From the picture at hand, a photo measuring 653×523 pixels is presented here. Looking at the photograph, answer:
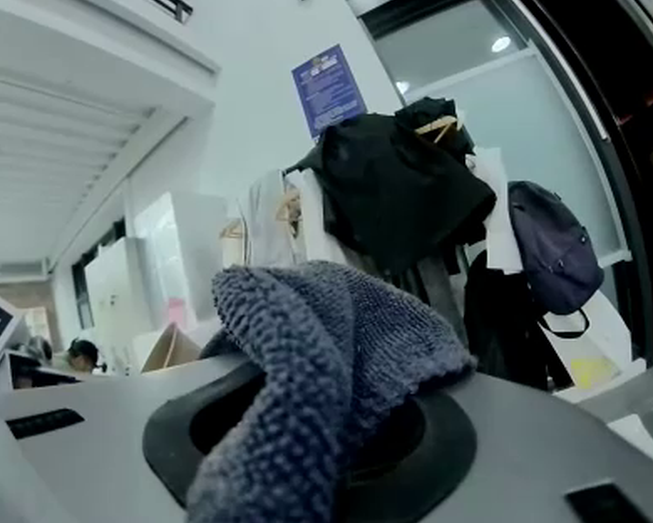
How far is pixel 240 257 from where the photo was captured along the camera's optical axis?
38.86 inches

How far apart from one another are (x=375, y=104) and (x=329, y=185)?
1.773ft

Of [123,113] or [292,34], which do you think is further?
[123,113]

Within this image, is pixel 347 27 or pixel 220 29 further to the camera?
pixel 220 29

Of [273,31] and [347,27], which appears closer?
[347,27]

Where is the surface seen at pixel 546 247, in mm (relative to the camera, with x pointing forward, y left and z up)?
(548, -574, 17)

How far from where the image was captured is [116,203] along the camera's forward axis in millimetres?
2229

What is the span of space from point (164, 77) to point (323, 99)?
94.8 centimetres

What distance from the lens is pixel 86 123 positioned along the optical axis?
131.8 centimetres

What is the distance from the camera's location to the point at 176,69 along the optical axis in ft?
3.673

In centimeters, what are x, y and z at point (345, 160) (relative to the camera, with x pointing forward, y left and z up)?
(70.7, -5.9, 29.8)

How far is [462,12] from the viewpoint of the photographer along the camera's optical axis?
1060 mm

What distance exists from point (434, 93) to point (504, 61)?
0.477 metres

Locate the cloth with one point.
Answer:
[303,423]

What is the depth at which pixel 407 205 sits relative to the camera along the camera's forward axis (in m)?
0.595

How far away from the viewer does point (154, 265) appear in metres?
1.210

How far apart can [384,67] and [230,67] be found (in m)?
1.084

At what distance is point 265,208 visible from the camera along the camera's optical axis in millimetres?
918
